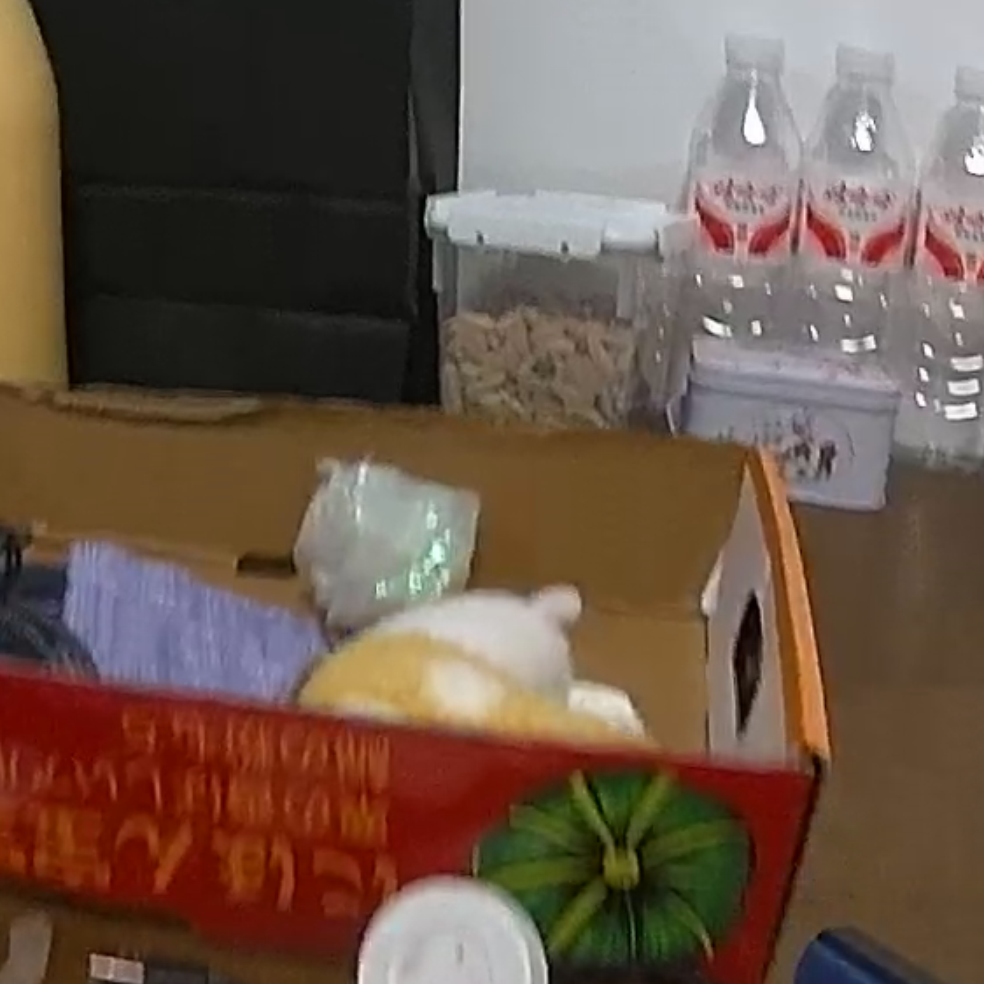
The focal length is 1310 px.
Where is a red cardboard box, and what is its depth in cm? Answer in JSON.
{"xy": [95, 785], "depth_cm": 28.2}
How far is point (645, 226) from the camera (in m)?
0.594
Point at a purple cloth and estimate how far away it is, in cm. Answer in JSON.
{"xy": [182, 631], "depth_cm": 39.9}
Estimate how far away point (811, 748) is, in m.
0.252
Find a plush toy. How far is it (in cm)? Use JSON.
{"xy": [463, 662], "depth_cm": 30.6}
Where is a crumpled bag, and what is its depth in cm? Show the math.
Position in the image: (387, 531)
Opposite edges: (299, 534), (469, 576)
Size in the image = sqrt((469 - 299)^2 + (576 - 534)^2) = 175 px
Physical size: about 5.8 cm
Depth = focal length * physical size / size in the image = 1310 * 5.8 / 175 = 43.4 cm
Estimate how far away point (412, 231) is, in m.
0.626
